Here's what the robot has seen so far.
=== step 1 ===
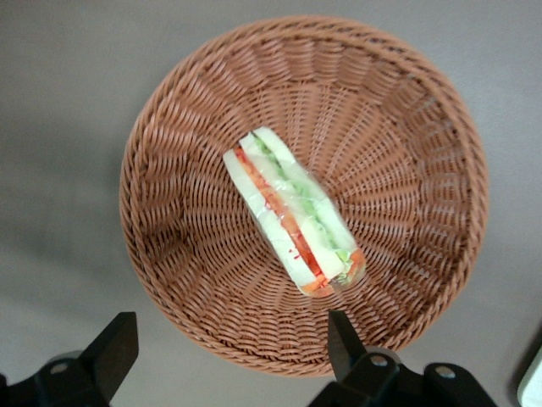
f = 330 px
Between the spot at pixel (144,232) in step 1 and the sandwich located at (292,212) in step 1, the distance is 5.4in.
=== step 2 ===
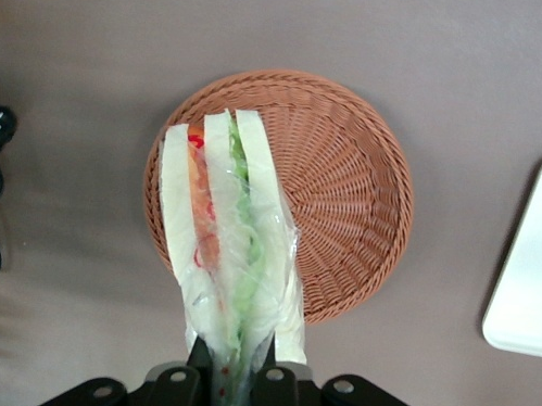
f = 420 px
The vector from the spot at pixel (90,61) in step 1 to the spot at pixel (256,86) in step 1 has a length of 6.0in.
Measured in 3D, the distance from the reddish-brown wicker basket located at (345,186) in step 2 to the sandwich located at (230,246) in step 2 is 13.4in.
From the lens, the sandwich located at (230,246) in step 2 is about 6.1in away.
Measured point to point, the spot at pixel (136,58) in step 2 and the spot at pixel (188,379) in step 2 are 17.1in apart.
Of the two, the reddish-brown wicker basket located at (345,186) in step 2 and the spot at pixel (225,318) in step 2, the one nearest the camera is the spot at pixel (225,318) in step 2.
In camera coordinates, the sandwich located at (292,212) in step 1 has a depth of 8.4in.
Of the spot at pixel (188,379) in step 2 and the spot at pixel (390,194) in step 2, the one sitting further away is the spot at pixel (390,194) in step 2.
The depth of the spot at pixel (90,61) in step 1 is 11.5in.
